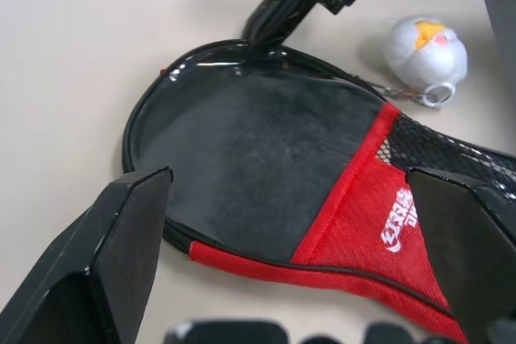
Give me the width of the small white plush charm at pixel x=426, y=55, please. 63 mm.
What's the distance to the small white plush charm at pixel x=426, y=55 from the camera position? 251 mm.
